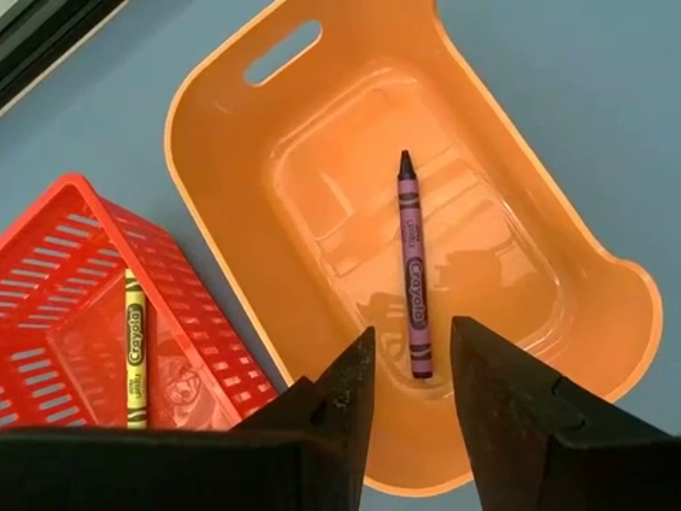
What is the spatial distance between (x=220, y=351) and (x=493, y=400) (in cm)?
12.7

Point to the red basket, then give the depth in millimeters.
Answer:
(16, 312), 217 millimeters

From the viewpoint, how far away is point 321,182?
0.672ft

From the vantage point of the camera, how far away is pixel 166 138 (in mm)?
159

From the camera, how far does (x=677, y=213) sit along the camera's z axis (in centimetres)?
17.0

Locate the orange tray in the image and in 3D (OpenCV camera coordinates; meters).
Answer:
(582,284), at (0.088, 0.011, 0.163)

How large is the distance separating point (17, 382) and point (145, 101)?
14.9 cm

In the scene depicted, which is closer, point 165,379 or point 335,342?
point 335,342

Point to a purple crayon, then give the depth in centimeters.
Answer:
[413, 277], 18.5 centimeters

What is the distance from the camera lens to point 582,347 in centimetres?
15.6

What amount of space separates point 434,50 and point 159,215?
0.493 ft

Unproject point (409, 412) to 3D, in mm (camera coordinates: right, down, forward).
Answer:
(28, 63, 182)

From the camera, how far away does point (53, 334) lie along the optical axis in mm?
241

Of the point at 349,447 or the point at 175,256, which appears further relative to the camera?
the point at 175,256

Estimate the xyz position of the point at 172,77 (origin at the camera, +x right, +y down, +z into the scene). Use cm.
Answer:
(-8.4, -8.9, 23.3)

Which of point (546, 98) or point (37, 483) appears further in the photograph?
point (546, 98)

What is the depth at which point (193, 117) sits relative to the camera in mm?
166

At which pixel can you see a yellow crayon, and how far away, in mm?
[129,348], 223 mm

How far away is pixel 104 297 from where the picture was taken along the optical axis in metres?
0.237

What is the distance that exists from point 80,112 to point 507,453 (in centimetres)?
26.3

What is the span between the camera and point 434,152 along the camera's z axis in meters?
0.192
